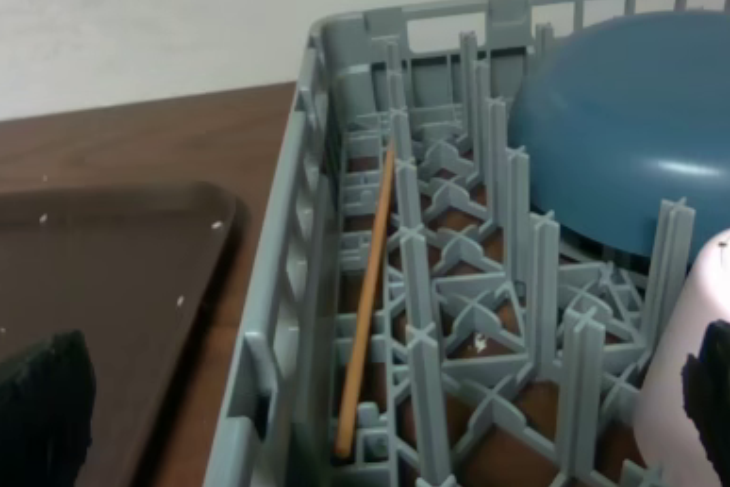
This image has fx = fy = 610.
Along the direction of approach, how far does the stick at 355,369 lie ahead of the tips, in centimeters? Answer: 13.7 centimeters from the fingertips.
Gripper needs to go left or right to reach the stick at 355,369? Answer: Looks like left.
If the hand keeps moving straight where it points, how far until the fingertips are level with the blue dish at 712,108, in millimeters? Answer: 191 millimeters.
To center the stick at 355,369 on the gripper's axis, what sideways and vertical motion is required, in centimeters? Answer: Move 1.2 centimeters left and 12.9 centimeters down.
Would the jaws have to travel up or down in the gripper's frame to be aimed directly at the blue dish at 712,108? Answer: It's down in the gripper's frame.
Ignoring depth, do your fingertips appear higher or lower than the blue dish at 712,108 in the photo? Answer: The fingertips are lower in the photo.
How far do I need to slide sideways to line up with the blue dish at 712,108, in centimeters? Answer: That's 14.9 centimeters right.
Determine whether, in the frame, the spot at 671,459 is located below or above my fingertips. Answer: In the frame, the spot at 671,459 is below the fingertips.
